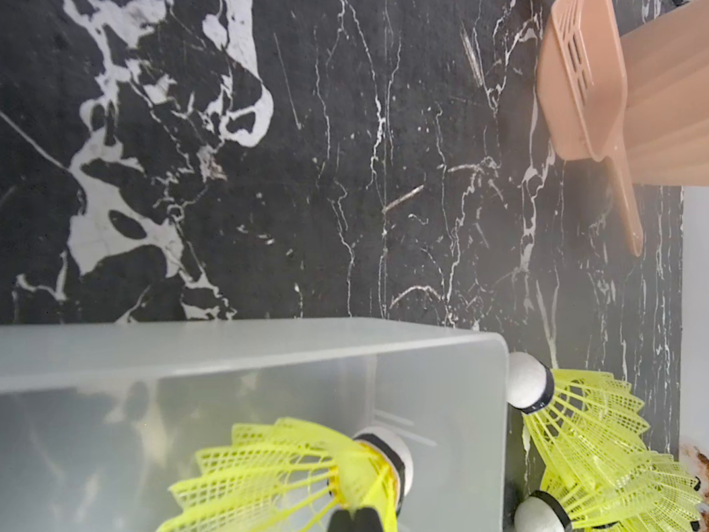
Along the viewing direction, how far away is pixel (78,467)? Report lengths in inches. around 4.2 in
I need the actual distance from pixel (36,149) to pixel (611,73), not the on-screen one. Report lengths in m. around 0.335 m
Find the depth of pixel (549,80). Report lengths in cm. around 25.7 cm
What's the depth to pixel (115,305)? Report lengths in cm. around 11.4 cm
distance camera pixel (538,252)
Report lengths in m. around 0.273 m
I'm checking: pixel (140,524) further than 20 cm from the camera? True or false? false
